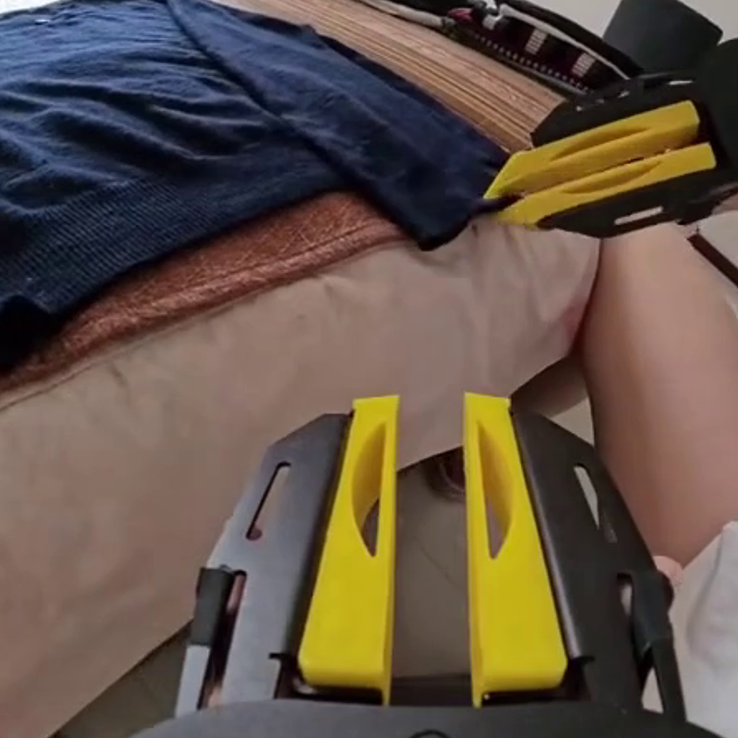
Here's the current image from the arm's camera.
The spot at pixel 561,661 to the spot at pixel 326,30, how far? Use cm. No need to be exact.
Approx. 85 cm
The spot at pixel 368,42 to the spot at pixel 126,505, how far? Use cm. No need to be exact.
Approx. 74 cm
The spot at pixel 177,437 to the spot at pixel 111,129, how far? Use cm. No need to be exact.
Approx. 25 cm
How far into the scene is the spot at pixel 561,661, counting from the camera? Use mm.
Approx. 58 mm
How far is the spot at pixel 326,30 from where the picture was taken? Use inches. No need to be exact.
Approx. 26 in
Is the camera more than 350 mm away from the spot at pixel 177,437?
No
